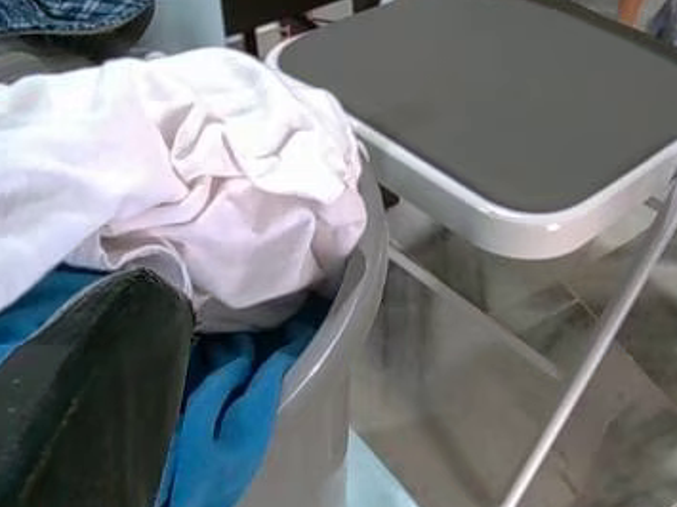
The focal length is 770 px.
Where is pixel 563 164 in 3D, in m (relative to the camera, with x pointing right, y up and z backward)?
(0.189, 0.074, -0.646)

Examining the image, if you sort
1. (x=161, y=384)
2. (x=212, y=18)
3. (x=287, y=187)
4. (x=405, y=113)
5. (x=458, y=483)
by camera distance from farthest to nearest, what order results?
(x=458, y=483) > (x=405, y=113) > (x=212, y=18) > (x=287, y=187) > (x=161, y=384)

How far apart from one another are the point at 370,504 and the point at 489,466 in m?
0.364

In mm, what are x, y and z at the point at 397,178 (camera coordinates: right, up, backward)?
(51, 63, -666)

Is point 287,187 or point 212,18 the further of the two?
point 212,18

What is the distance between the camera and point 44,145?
10.10 inches

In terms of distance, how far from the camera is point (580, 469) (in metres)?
0.892

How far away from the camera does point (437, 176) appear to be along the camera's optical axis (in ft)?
2.080

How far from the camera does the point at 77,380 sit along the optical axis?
2.85 inches

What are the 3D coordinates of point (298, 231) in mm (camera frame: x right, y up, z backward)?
(-15, 8, -305)

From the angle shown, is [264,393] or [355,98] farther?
[355,98]

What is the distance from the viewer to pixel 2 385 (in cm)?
7.4

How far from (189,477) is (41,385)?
6.97 inches

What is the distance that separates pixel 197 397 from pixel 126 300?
188 millimetres

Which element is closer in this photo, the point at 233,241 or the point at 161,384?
the point at 161,384

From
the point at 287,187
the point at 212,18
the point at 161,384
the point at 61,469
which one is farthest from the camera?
the point at 212,18

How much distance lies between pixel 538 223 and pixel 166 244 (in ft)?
1.266

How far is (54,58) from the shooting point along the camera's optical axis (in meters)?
0.359

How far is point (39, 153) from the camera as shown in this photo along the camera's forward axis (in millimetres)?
255

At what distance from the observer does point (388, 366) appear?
1019 mm

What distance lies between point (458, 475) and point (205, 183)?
705 millimetres

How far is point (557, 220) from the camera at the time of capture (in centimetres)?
59.7

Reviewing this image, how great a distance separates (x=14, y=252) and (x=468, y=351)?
2.732 ft
